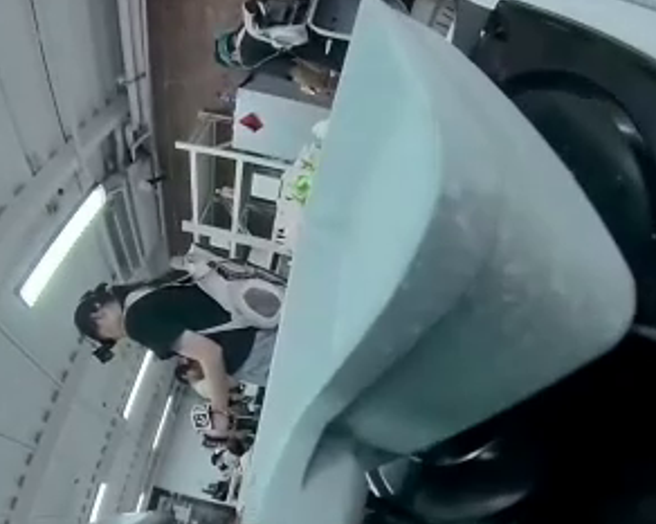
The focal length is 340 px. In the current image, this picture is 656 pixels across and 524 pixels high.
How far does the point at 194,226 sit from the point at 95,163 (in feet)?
3.935

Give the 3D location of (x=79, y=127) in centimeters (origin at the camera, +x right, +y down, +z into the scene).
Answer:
(-213.8, -135.3, 260.6)

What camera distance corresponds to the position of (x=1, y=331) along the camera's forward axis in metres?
1.861

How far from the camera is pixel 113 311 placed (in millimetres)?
1087

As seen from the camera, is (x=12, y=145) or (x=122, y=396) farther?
(x=122, y=396)

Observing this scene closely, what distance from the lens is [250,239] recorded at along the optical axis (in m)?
3.544

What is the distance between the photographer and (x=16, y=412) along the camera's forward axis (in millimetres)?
2021

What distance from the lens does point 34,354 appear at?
7.561 feet

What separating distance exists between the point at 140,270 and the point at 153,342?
3544 mm

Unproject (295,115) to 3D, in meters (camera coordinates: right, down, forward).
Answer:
(-0.224, -1.134, 2.648)

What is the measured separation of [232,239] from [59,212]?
1.726 m

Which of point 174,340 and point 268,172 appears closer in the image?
point 174,340

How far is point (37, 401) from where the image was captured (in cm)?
233.7

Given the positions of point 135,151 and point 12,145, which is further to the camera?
point 135,151

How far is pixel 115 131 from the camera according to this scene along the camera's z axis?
117.69 inches

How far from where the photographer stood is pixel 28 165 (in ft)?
6.675

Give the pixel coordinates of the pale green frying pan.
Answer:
(436, 203)

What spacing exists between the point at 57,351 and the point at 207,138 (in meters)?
2.633
